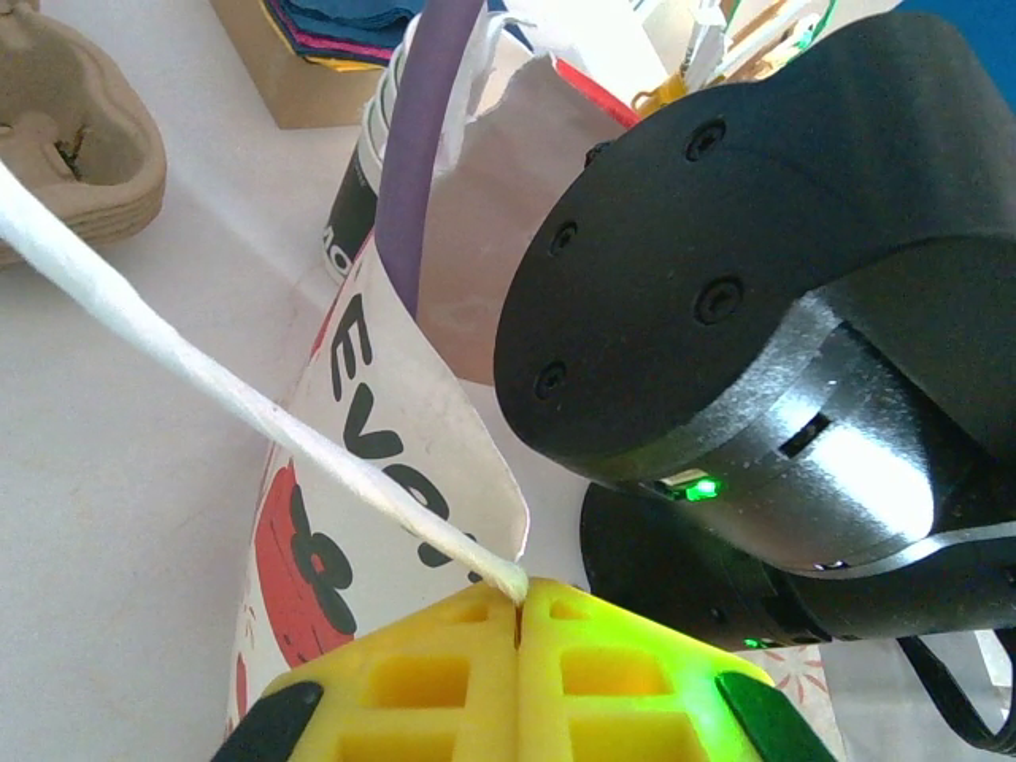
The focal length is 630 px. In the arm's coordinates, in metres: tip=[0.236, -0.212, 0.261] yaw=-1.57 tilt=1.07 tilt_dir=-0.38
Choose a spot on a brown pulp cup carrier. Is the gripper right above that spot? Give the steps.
Brown pulp cup carrier: at (80, 135)
Spot straight below the gripper: (212, 683)
Offset right in the image ≈ -0.114 m
Offset up in the image ≈ 0.226 m
Image right, in the arm's axes = (cos(yaw), sin(yaw)) = (cos(-1.57), sin(-1.57)) = (0.001, -1.000)
Image up, in the arm's axes = (-sin(yaw), cos(yaw)) = (1.000, 0.001)
Move = offset right * image right + offset up * image up = -0.114 * (0.001, -1.000) + 0.226 * (1.000, 0.001) = (0.226, 0.114) m
Goal = tip + move = (0.236, -0.212) + (0.226, 0.114) = (0.462, -0.098) m
Length of the move = sqrt(0.226^2 + 0.114^2) = 0.253 m
Lined up (within 0.02 m)? 0.253 >= 0.02, so no
